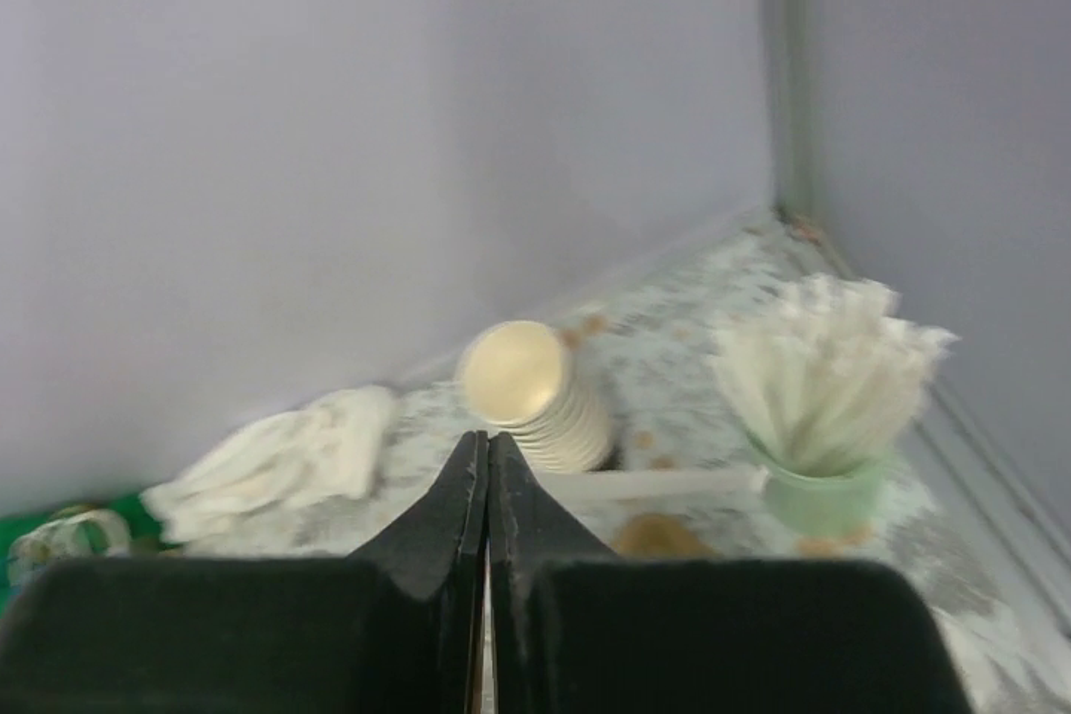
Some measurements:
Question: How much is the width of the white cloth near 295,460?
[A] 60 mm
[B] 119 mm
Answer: B

